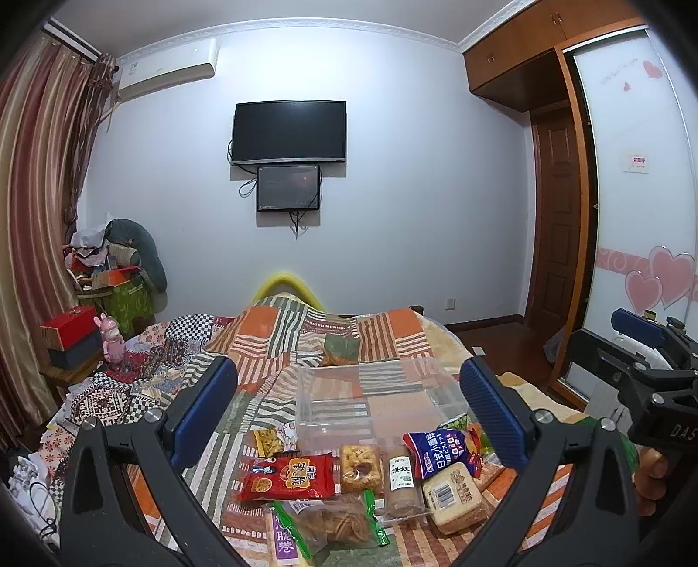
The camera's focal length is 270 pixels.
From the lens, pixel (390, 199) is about 177 centimetres away.
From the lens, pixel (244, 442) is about 34 centimetres away.
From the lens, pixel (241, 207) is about 160 centimetres away.
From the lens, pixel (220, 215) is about 158 centimetres away.
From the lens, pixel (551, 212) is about 174 centimetres away.
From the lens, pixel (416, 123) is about 167 centimetres away.
